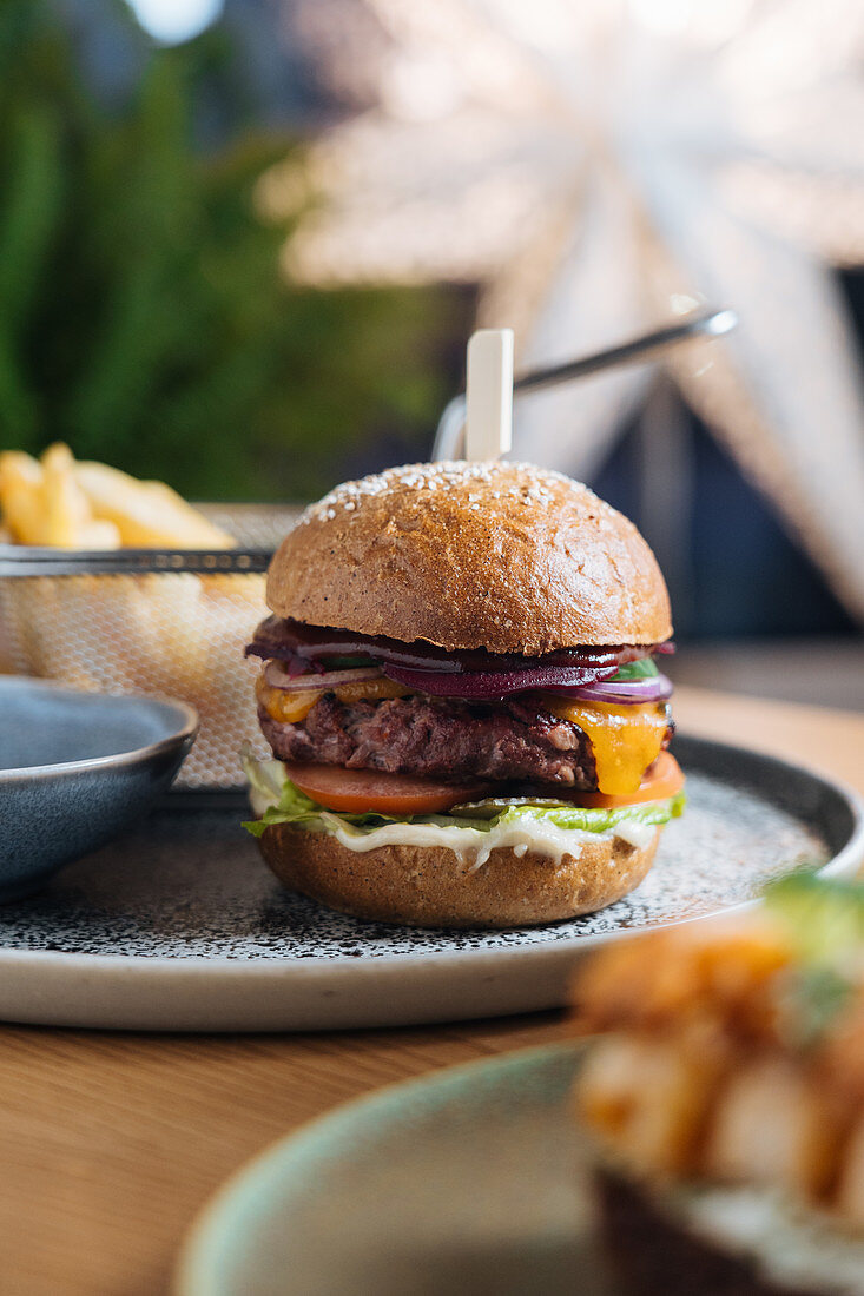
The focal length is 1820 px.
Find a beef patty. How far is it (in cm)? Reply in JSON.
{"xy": [440, 740], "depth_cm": 44.1}
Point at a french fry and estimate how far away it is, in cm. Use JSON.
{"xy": [146, 510], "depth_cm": 58.4}
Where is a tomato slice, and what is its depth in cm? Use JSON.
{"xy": [378, 789], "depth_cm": 44.5}
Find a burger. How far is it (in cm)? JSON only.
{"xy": [465, 699], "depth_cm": 44.0}
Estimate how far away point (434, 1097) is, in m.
0.301
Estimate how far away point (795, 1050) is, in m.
0.268
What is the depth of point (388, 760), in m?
0.444
